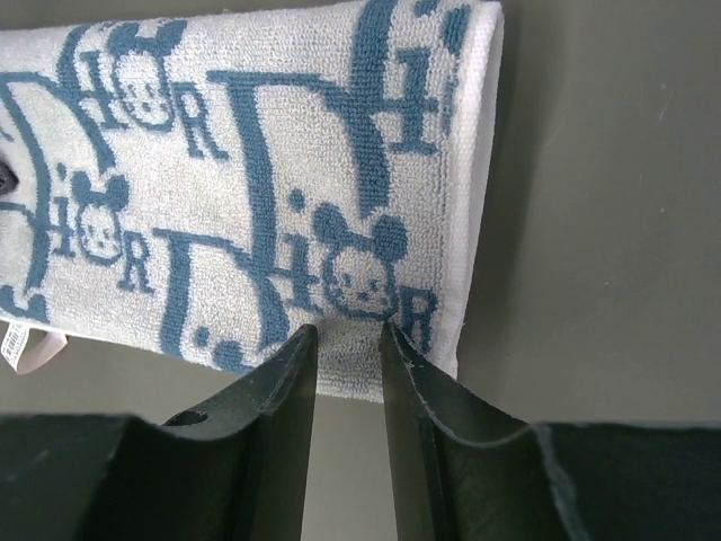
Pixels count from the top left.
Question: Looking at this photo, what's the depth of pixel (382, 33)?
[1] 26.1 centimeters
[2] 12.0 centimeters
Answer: [2]

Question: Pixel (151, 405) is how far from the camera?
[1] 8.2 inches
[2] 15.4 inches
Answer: [1]

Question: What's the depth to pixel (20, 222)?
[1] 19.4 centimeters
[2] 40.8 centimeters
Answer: [1]

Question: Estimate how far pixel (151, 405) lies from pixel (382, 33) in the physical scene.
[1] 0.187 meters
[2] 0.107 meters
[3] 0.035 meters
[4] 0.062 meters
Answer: [1]

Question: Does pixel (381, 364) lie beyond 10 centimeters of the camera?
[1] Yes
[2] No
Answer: [1]

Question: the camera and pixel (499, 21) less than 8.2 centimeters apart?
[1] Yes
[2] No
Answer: [2]

